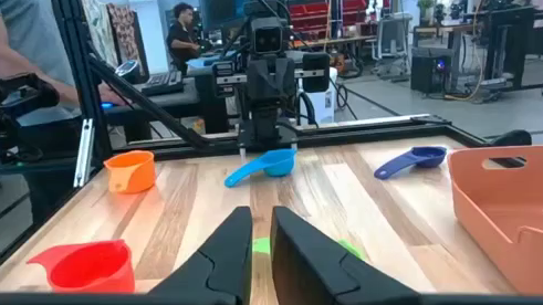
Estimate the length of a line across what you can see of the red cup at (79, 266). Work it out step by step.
Actual size ≈ 8.8 cm
Edge pixels: (42, 266), (131, 266)
Size in pixels = 131 - 42 = 89 px
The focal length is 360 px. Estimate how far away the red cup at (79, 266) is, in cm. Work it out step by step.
Distance = focal length · actual size / size in pixels = 360 · 8.8 / 89 = 35.6 cm
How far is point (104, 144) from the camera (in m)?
0.777
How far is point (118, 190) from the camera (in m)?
0.619
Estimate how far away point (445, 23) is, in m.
4.450
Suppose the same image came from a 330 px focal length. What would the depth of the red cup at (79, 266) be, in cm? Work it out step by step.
Distance = focal length · actual size / size in pixels = 330 · 8.8 / 89 = 32.6 cm
